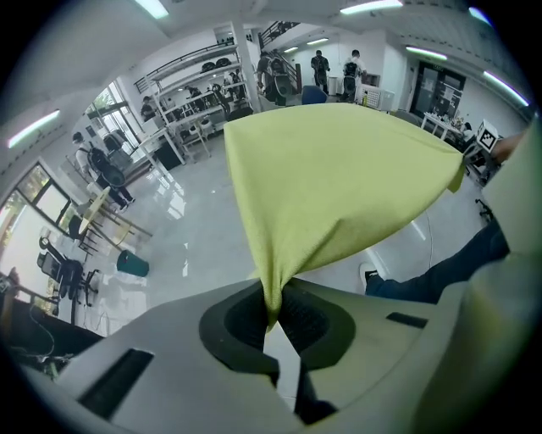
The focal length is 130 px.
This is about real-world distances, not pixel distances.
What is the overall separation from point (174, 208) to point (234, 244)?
1160mm

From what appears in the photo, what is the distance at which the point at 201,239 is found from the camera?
121.1 cm

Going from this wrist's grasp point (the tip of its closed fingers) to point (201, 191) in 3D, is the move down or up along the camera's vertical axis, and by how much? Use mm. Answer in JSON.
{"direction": "up", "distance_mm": 385}

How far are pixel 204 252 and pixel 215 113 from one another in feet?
12.099

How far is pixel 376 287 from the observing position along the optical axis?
61.0cm

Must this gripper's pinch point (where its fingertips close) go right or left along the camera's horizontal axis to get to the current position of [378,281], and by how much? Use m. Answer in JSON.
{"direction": "right", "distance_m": 0.690}

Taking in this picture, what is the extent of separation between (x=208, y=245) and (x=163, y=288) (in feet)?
2.157

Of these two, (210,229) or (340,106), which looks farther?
(210,229)

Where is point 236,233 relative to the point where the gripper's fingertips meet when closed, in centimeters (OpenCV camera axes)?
(-33.7, 11.6, 108.8)

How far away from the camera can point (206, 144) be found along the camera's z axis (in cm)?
268.0

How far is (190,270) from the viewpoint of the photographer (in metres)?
1.033

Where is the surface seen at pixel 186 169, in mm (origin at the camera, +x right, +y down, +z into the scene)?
(-1612, -878, 2125)

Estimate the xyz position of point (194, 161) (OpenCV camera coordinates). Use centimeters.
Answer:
(-152.2, -107.9, 221.9)

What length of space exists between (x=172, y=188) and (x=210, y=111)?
2145 mm

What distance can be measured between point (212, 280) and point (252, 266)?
1.241 feet

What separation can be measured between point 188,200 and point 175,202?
0.836 ft

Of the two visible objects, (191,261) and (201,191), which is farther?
(201,191)

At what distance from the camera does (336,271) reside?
87.5cm

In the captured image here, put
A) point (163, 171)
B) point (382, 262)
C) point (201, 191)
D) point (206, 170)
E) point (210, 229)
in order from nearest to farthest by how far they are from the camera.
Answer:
1. point (382, 262)
2. point (210, 229)
3. point (201, 191)
4. point (206, 170)
5. point (163, 171)

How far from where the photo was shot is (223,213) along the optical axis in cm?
136.4

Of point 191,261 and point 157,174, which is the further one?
point 157,174

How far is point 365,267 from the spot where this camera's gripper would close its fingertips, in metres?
1.087

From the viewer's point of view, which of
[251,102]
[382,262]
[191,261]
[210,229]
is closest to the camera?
[382,262]

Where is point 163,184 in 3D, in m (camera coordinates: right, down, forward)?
(-2.062, -0.606, 2.016)

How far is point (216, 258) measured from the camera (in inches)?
42.53

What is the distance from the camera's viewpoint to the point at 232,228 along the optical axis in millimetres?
1239

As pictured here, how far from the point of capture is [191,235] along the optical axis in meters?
1.258
